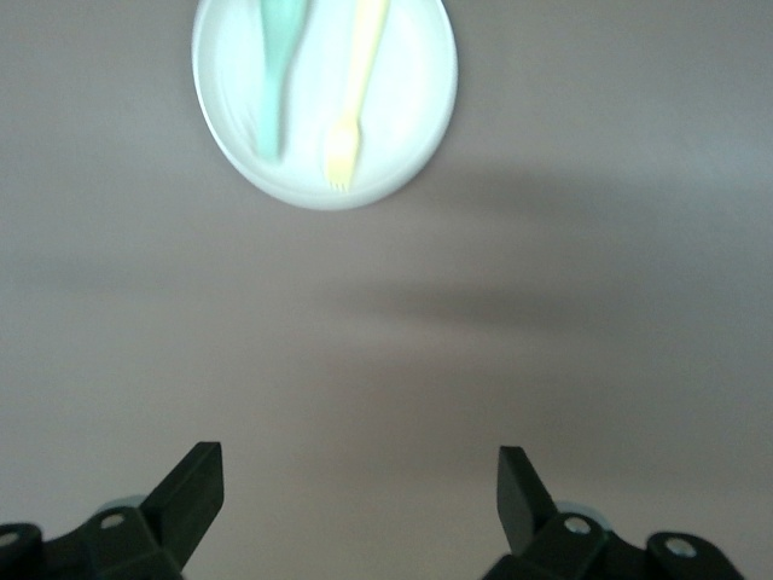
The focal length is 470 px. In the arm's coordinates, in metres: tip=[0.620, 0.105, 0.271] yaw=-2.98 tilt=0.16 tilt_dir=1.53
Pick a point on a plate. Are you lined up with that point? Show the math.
Plate: at (412, 90)
Spot straight below the gripper: (387, 293)
Offset right in the picture ≈ 0.024 m
Offset up in the picture ≈ 0.168 m
Picture right, in the arm's axes = (cos(yaw), sin(yaw)) = (cos(-2.98), sin(-2.98)) = (-0.987, -0.161)
Picture up, in the arm's axes = (-sin(yaw), cos(yaw)) = (0.161, -0.987)
Move = offset right × picture right + offset up × picture up = 0.024 × (-0.987, -0.161) + 0.168 × (0.161, -0.987) = (0.003, -0.170) m
Target = tip + move = (0.620, 0.105) + (0.003, -0.170) = (0.623, -0.065) m
Distance to move = √(0.003² + (-0.170)²) = 0.170 m
Lined up (within 0.02 m)? 0.170 ≥ 0.02, so no
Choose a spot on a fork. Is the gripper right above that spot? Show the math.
Fork: at (342, 145)
Spot straight below the gripper: (387, 293)
Offset right in the picture ≈ -0.033 m
Offset up in the picture ≈ 0.127 m
Picture right, in the arm's axes = (cos(yaw), sin(yaw)) = (cos(-2.98), sin(-2.98)) = (-0.987, -0.161)
Picture up, in the arm's axes = (-sin(yaw), cos(yaw)) = (0.161, -0.987)
Move = offset right × picture right + offset up × picture up = -0.033 × (-0.987, -0.161) + 0.127 × (0.161, -0.987) = (0.053, -0.120) m
Target = tip + move = (0.620, 0.105) + (0.053, -0.120) = (0.673, -0.015) m
Distance to move = √(0.053² + (-0.120)²) = 0.131 m
Lined up (within 0.02 m)? 0.131 ≥ 0.02, so no
